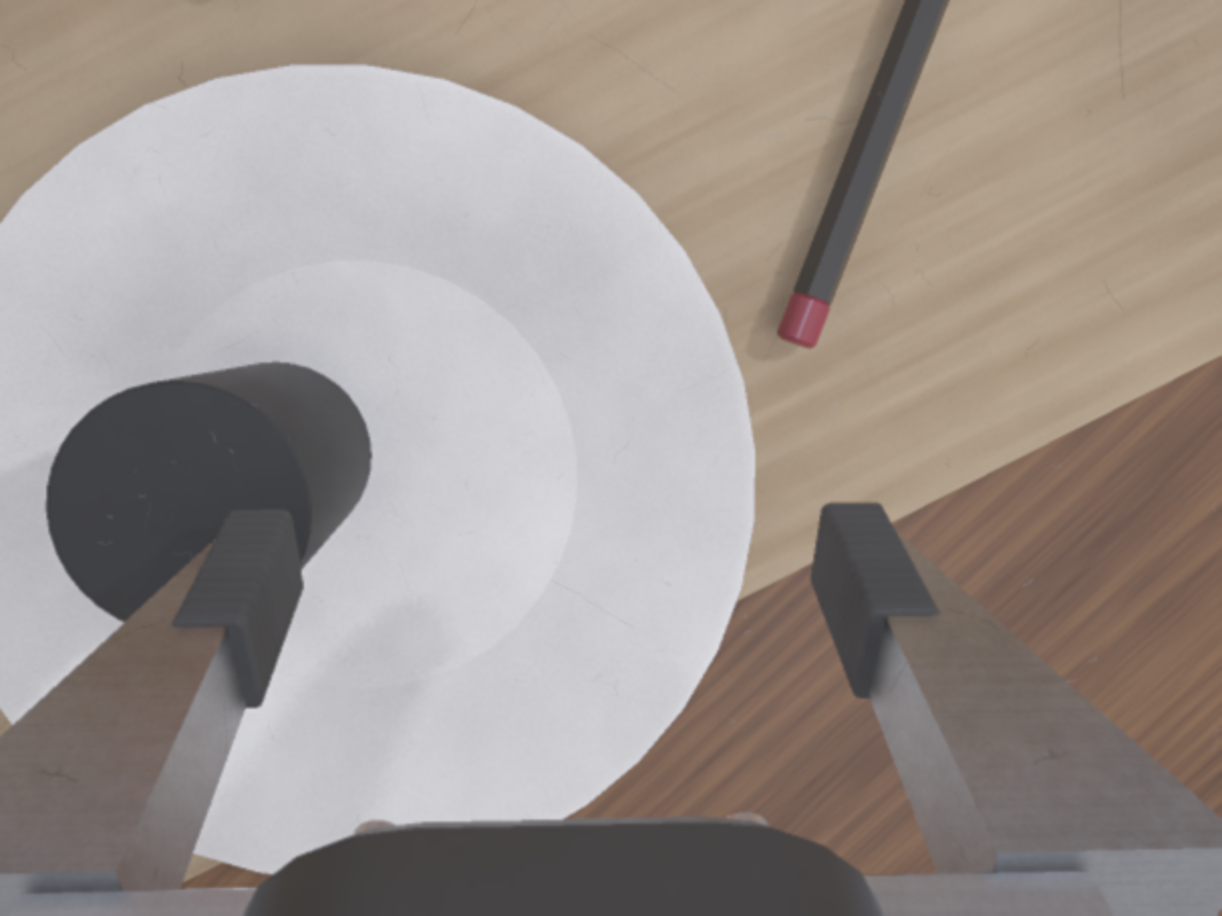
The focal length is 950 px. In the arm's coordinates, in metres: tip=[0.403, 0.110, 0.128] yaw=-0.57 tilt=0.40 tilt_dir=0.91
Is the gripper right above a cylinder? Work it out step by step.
Cylinder: at (198, 470)
Going straight down, the gripper lands at: (546, 471)
Offset right in the image: about -0.062 m
Offset up in the image: about 0.013 m
Image right, in the arm's axes = (cos(yaw), sin(yaw)) = (cos(-0.57), sin(-0.57)) = (0.842, -0.540)
Image up, in the arm's axes = (-sin(yaw), cos(yaw)) = (0.540, 0.842)
Move = offset right * image right + offset up * image up = -0.062 * (0.842, -0.540) + 0.013 * (0.540, 0.842) = (-0.045, 0.044) m
New position = tip + move = (0.403, 0.110) + (-0.045, 0.044) = (0.358, 0.154) m
Distance to move = sqrt((-0.045)^2 + 0.044^2) = 0.063 m
Lined up (within 0.02 m)? 0.063 >= 0.02, so no
